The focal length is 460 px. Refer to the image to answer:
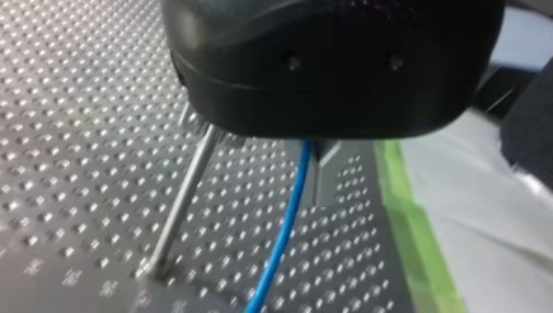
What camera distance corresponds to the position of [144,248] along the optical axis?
0.28 meters

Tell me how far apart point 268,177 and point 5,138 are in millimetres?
199

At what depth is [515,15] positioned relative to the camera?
3.702 feet

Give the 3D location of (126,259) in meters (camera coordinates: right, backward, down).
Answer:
(-0.089, -0.273, 0.061)

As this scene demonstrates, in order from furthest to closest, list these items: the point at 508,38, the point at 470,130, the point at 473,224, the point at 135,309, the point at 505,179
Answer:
the point at 508,38, the point at 470,130, the point at 505,179, the point at 473,224, the point at 135,309

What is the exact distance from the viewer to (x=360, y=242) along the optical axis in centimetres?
38.3

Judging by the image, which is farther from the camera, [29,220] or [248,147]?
[248,147]

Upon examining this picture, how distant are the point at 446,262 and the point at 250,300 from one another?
0.21 m

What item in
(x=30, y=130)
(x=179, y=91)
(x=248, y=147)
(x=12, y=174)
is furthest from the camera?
(x=179, y=91)

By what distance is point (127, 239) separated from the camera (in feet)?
0.94

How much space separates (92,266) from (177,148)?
140 millimetres

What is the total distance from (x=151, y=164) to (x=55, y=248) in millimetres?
107

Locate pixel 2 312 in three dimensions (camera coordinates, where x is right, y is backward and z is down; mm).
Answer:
(-131, -220, 75)

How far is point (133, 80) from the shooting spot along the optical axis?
0.44 metres

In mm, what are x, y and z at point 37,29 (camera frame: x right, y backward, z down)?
(-224, -438, -119)

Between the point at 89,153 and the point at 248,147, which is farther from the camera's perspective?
the point at 248,147

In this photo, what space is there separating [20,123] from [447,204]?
426 mm

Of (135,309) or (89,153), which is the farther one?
(89,153)

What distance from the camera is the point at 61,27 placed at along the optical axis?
1.492 ft

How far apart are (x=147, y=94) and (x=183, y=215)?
206 millimetres

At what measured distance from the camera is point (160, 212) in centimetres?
31.5

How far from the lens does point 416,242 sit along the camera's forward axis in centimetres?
41.9

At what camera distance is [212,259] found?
0.988 feet
